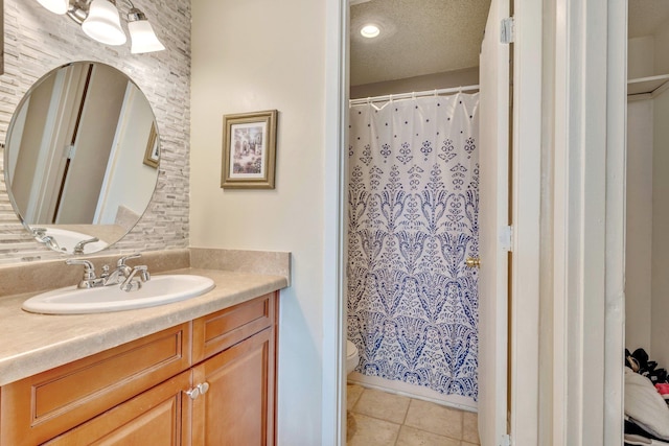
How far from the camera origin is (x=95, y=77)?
3.97 ft

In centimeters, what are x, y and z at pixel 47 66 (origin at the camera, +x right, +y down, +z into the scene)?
(-98, -54, 107)

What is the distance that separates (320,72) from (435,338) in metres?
1.73

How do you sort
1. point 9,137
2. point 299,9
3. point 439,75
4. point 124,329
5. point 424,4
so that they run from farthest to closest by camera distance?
point 439,75, point 424,4, point 299,9, point 9,137, point 124,329

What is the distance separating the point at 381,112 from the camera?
2.17m

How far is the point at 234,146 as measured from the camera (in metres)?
1.48

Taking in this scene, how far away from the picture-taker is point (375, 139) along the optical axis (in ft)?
7.16

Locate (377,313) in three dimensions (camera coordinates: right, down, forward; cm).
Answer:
(31, 64, 219)

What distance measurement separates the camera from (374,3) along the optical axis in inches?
73.1

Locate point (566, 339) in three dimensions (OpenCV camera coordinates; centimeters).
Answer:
(54, 27, 73)

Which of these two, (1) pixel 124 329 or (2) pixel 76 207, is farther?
(2) pixel 76 207

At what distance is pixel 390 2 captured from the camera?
185 cm

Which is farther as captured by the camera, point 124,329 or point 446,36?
point 446,36

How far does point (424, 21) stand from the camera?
6.56ft

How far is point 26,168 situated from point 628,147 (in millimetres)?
2430

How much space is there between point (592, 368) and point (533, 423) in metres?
0.44

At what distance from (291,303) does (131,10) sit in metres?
1.37

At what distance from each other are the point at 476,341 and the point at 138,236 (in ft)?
6.43

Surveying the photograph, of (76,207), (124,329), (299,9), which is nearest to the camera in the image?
(124,329)

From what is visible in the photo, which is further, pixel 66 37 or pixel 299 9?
pixel 299 9

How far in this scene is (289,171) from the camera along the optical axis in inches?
54.9

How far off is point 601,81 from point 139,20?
154 centimetres

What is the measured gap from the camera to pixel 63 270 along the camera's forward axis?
109 centimetres
